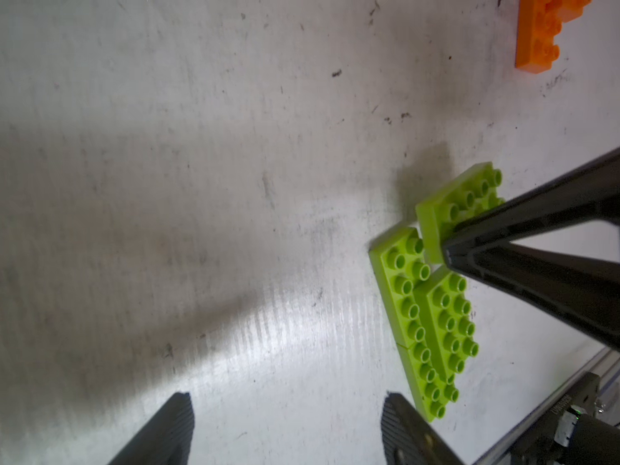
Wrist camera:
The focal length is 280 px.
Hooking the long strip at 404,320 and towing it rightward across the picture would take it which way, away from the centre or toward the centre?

away from the centre

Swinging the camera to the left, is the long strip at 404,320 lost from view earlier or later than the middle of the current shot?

earlier

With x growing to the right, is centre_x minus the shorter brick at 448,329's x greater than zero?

no

